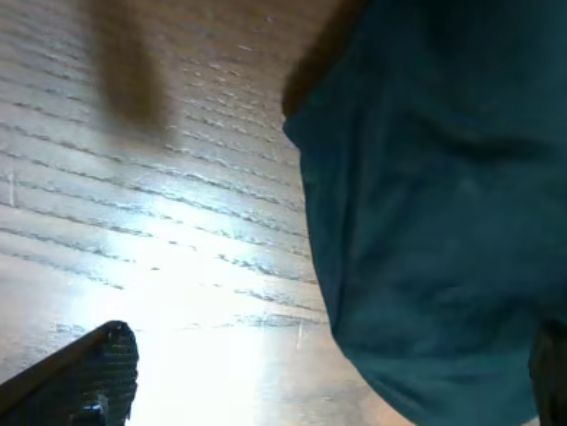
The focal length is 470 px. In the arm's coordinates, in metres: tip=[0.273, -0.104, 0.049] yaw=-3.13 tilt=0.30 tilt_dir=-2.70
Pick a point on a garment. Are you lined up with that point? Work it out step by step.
Garment: at (534, 132)
Going straight down, the gripper lands at: (271, 222)
Gap right in the image ≈ 0.093 m
Gap up in the image ≈ 0.025 m
Image right, in the arm's axes = (cos(yaw), sin(yaw)) = (cos(-3.13), sin(-3.13)) = (-1.000, -0.012)
Image up, in the arm's axes = (-sin(yaw), cos(yaw)) = (0.012, -1.000)
Move = gap right · image right + gap up · image up = 0.093 · (-1.000, -0.012) + 0.025 · (0.012, -1.000) = (-0.093, -0.026) m
Target = tip + move = (0.273, -0.104) + (-0.093, -0.026) = (0.180, -0.130) m
Distance to move = √((-0.093)² + (-0.026)²) = 0.097 m
Lined up (within 0.02 m)? 0.097 ≥ 0.02, so no
